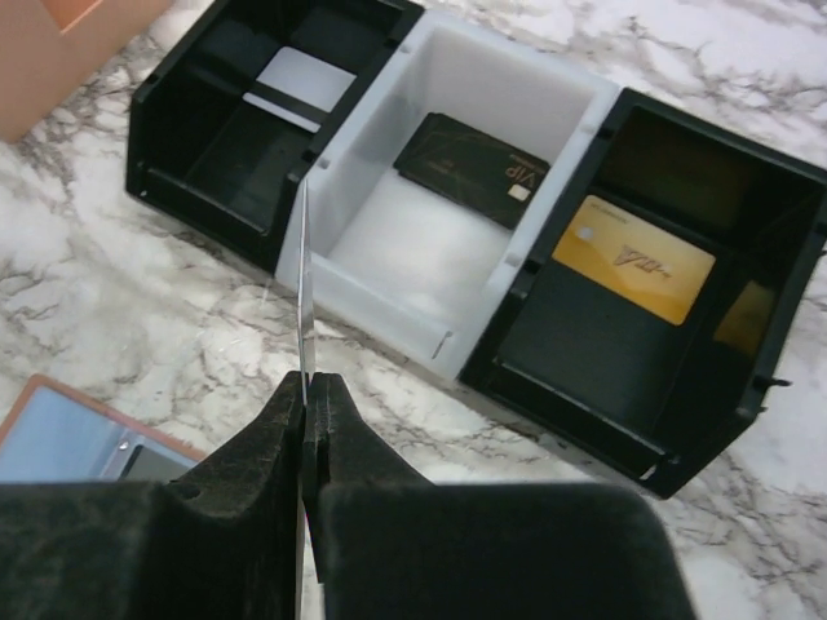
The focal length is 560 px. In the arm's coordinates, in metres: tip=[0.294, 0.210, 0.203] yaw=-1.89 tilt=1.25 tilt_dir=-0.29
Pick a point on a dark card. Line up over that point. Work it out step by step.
Dark card: pixel (454, 160)
Spot straight below the gripper: (351, 462)
Offset right in the picture ≈ 0.073 m
Offset up in the picture ≈ 0.196 m
Picture right, in the arm's axes = (cos(yaw), sin(yaw)) = (cos(-1.89), sin(-1.89)) = (-0.314, -0.949)
Picture up, in the arm's axes = (-sin(yaw), cos(yaw)) = (0.949, -0.314)
Move = offset right × picture right + offset up × picture up = 0.073 × (-0.314, -0.949) + 0.196 × (0.949, -0.314) = (0.163, -0.131) m
New position = tip + move = (0.294, 0.210) + (0.163, -0.131) = (0.457, 0.079) m
Length of the move = √(0.163² + (-0.131)²) = 0.209 m
Lined up before moving (within 0.02 m)? 0.209 ≥ 0.02, so no
